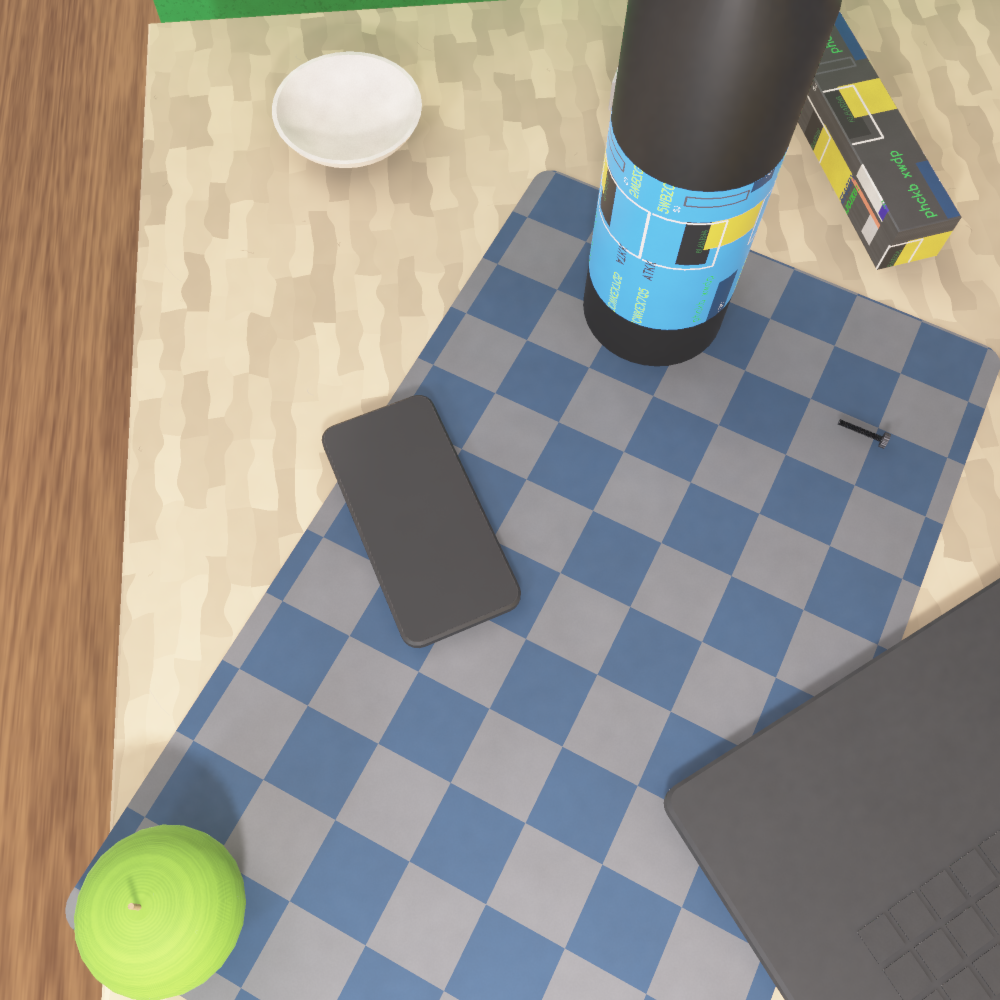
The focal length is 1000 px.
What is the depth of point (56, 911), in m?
1.191
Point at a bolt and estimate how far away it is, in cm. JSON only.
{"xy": [867, 433], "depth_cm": 59.0}
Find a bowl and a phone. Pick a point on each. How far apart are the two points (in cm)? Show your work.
Bowl: pixel (347, 109), depth: about 69.1 cm
Phone: pixel (420, 521), depth: about 56.0 cm
Gap in the image plane: about 28.8 cm
Depth gap = 69.1 - 56.0 = 13.1 cm
Distance = sqrt(gap in the image plane^2 + depth gap^2) = sqrt(28.8^2 + 13.1^2) = 31.6 cm
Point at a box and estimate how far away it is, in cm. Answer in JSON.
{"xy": [874, 158], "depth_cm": 63.3}
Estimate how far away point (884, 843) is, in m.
0.490
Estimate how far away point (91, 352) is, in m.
1.508
